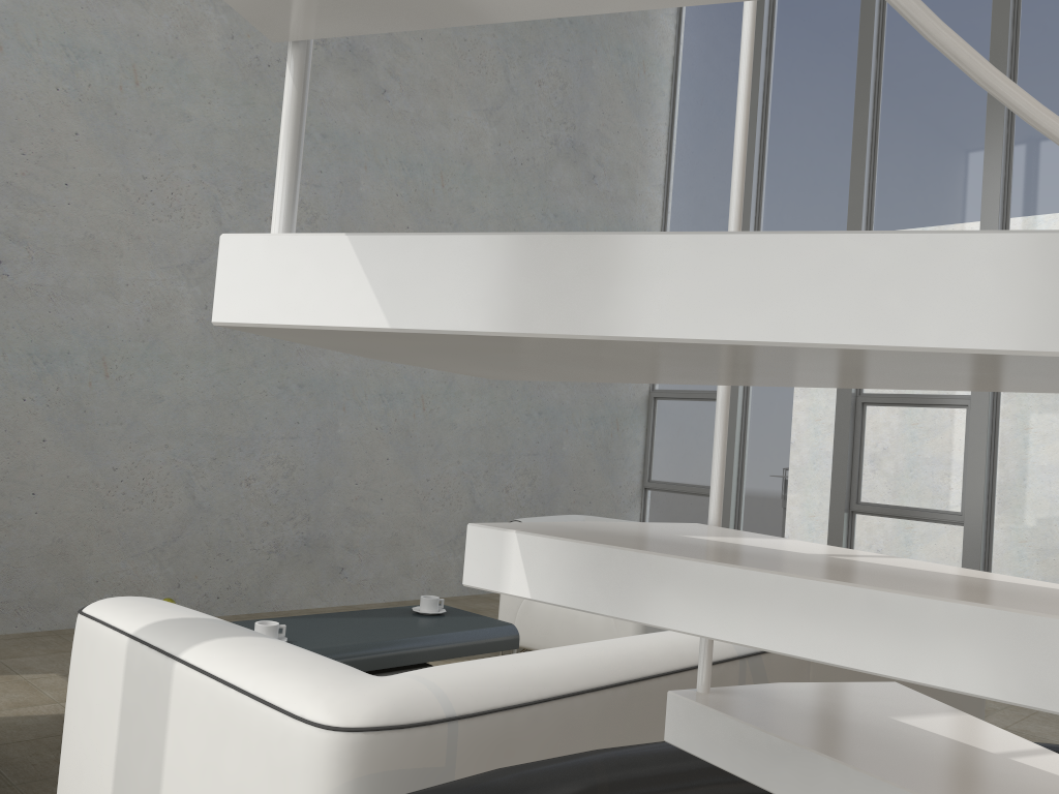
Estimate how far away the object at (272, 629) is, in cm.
289.6
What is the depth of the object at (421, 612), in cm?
360.0
